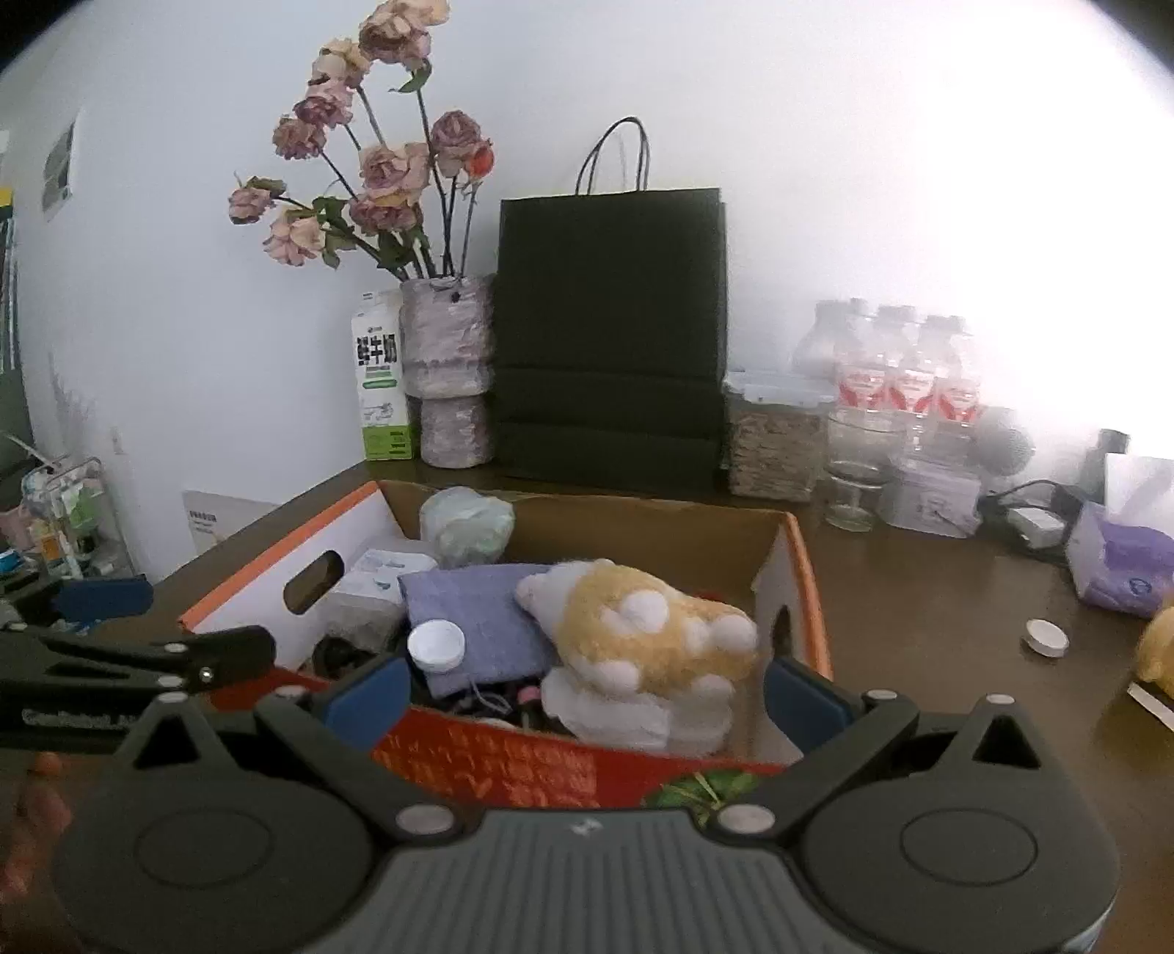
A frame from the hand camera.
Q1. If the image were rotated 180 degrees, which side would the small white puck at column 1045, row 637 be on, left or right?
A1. Left.

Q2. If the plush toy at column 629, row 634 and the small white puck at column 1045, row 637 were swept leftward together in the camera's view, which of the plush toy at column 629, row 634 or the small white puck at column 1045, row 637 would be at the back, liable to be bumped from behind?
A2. The small white puck.

